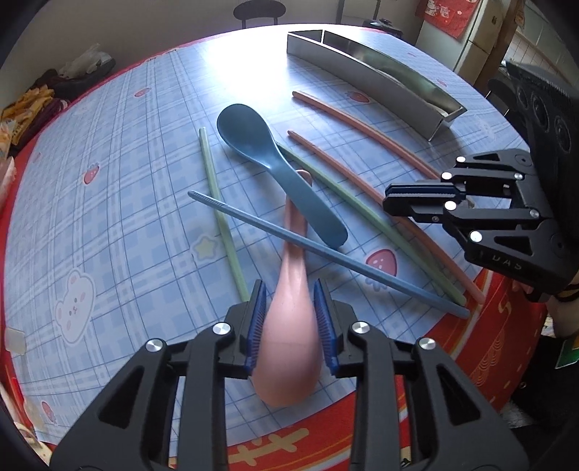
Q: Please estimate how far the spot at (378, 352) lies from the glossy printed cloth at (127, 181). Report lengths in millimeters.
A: 220mm.
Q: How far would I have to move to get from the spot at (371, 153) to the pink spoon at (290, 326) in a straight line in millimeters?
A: 165mm.
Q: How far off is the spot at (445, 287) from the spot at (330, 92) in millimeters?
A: 239mm.
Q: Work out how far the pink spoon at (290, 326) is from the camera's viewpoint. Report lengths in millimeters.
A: 95mm.
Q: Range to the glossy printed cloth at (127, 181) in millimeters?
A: 160mm.
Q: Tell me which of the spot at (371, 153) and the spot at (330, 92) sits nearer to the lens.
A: The spot at (371, 153).
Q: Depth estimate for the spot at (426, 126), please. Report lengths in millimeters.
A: 193mm.
